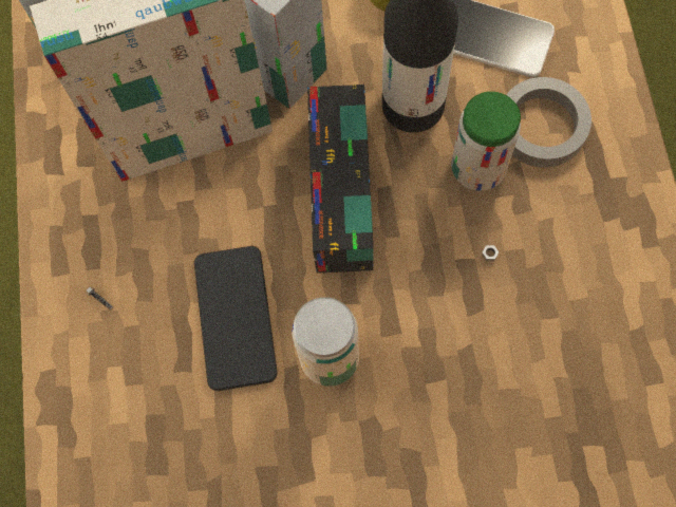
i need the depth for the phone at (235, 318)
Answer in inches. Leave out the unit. 41.4
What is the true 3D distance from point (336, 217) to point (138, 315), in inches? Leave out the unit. 10.0
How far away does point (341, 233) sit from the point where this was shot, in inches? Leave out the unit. 39.7
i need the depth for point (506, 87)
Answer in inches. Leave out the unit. 45.1
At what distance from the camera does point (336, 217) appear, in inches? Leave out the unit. 39.9
